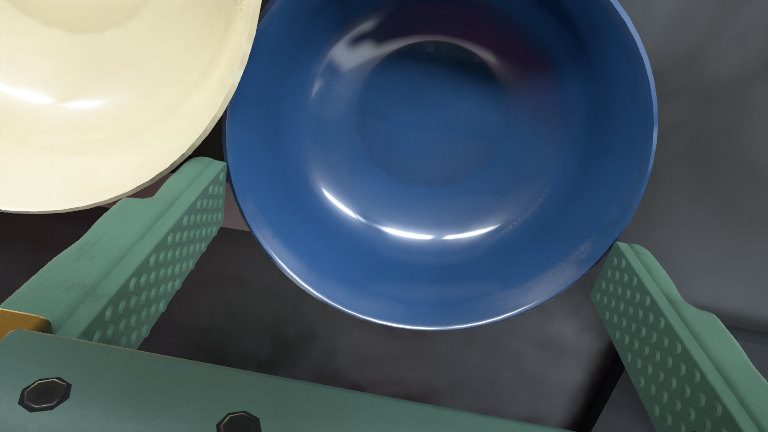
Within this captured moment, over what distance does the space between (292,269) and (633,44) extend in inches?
4.37

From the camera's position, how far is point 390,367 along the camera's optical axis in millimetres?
241

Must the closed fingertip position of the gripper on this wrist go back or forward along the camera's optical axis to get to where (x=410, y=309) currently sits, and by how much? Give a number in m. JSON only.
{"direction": "forward", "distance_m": 0.020}

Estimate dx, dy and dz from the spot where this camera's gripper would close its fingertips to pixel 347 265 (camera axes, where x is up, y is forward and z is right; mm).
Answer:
(-12, 25, -22)

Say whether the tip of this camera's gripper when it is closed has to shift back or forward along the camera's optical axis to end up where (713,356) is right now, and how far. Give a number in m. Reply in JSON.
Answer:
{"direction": "back", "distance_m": 0.044}

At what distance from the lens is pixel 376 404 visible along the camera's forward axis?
0.208 feet

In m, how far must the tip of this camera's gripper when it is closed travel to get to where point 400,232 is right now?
0.039

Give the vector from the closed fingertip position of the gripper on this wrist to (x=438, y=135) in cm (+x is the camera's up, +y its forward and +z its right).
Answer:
(3.2, 3.0, 0.9)

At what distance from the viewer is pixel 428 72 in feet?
0.566

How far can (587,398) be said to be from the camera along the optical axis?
243 mm

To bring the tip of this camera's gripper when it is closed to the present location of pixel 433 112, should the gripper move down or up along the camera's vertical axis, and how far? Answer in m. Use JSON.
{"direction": "up", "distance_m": 0.040}

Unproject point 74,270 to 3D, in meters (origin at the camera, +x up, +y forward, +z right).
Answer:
(-0.010, 0.092, -0.054)

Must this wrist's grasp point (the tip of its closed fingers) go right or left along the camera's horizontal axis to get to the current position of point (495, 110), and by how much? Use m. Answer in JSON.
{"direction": "right", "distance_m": 0.028}

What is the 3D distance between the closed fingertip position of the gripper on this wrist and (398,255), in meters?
0.037

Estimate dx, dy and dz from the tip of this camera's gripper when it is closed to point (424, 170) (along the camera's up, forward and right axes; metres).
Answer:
(0.021, 0.036, 0.005)

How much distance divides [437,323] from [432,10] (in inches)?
3.82

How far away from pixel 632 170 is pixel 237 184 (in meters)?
0.110

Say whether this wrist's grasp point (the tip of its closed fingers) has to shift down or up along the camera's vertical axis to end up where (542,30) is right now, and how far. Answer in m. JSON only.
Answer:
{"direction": "up", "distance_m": 0.059}

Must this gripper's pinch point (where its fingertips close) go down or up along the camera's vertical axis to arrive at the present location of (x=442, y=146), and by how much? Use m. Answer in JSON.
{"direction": "up", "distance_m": 0.029}

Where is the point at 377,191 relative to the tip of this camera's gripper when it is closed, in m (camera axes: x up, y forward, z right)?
(0.013, 0.037, -0.012)
